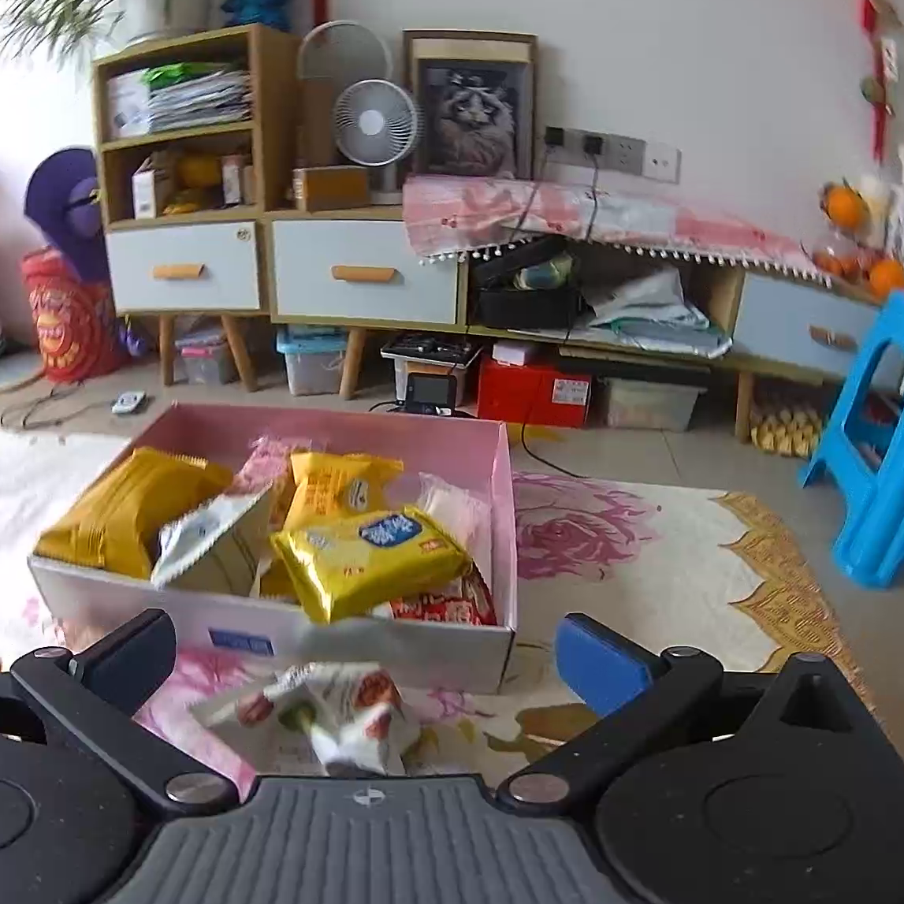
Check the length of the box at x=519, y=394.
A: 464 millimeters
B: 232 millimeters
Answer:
B
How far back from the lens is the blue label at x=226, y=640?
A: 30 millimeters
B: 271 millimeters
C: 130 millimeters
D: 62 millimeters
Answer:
B
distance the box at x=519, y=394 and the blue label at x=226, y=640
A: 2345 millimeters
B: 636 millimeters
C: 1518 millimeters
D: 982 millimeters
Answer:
D
